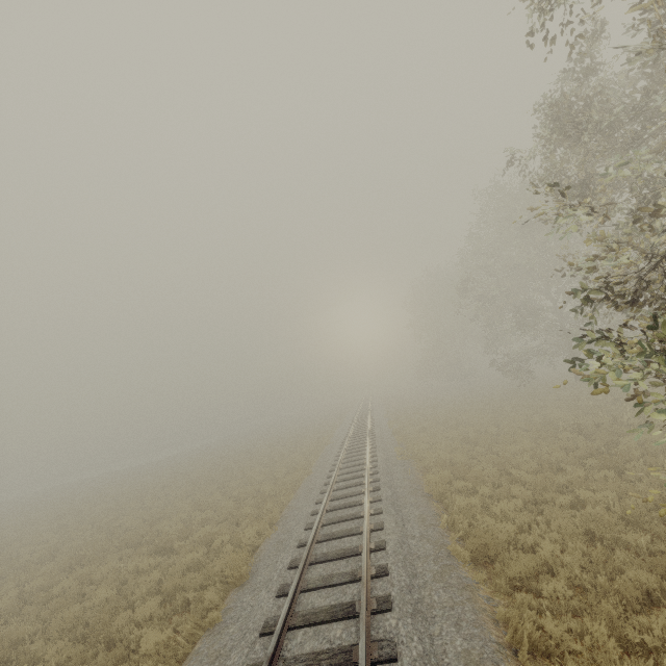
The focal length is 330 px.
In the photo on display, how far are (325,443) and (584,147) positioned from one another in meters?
23.6

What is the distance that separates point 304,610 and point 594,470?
9.53 m

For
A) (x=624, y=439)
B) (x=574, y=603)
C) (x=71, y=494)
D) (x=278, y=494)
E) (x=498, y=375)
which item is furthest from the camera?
(x=498, y=375)

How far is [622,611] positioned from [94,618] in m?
11.9

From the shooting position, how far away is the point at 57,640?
25.6 ft

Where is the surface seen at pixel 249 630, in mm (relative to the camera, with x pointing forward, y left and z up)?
(6457, 1624, -5761)

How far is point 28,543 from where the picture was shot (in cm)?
1880

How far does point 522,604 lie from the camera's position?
238 inches

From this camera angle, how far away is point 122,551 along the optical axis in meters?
13.4

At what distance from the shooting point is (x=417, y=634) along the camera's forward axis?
17.6 ft

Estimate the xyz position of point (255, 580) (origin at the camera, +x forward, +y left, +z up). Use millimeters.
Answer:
(8477, 1973, -6291)

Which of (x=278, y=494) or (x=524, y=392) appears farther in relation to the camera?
(x=524, y=392)

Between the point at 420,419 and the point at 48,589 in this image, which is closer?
the point at 48,589

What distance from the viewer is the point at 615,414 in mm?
15883

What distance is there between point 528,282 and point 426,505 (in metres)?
27.4

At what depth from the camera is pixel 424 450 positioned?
18.2 metres

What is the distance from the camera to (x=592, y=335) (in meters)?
4.77

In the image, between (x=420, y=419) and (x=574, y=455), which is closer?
(x=574, y=455)

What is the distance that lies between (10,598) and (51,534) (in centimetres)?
919

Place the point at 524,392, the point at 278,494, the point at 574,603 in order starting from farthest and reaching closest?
the point at 524,392 → the point at 278,494 → the point at 574,603

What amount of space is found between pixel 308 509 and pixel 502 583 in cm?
726
